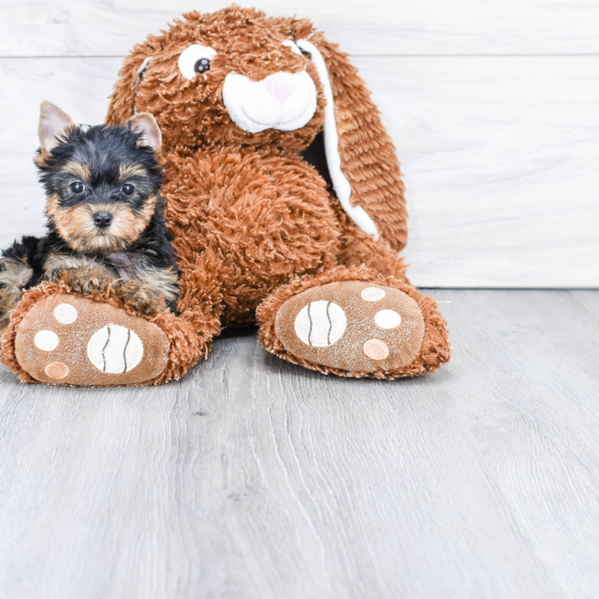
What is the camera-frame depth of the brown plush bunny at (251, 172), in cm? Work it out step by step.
Opposite edges: (3, 341), (449, 341)
Physical span parallel to the image plane: about 30.5 cm
Span in the image = 449 - 3 = 446 px
Focal length: about 1200 px
Distance from the camera = focal length * physical span / span in the image = 1200 * 30.5 / 446 = 82.1 cm
